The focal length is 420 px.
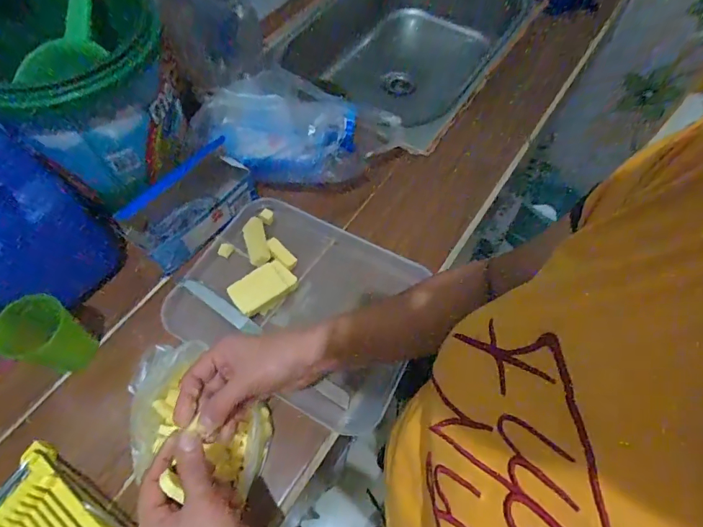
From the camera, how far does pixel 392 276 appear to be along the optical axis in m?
0.57

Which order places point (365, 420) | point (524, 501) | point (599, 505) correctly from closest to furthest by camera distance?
point (599, 505) < point (524, 501) < point (365, 420)

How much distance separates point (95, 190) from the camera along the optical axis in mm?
523

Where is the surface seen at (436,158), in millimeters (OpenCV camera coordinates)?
(141, -173, 693)

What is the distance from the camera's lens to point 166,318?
52.0 centimetres

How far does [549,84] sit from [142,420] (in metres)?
0.77

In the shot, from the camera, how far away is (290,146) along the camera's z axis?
58.2cm

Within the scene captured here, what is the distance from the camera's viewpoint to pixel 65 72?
48.9 centimetres

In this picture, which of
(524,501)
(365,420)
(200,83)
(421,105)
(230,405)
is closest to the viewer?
(524,501)

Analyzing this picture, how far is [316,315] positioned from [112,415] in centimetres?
26.1

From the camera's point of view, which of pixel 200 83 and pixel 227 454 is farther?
pixel 200 83

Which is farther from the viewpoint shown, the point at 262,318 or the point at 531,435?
the point at 262,318

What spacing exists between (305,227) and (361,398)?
0.25 metres

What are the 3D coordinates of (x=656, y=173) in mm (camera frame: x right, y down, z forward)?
(180, -53, 248)

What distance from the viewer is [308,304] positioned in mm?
562

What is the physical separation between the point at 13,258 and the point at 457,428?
0.53 m

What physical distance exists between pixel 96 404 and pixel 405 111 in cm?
100.0

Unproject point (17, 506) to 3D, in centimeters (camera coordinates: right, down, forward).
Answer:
(-33.7, 24.6, 42.5)

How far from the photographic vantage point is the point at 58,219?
514mm

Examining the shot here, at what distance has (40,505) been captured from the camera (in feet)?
1.39

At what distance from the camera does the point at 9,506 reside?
16.77 inches

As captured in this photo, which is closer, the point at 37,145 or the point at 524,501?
the point at 524,501

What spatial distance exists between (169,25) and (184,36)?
24 mm
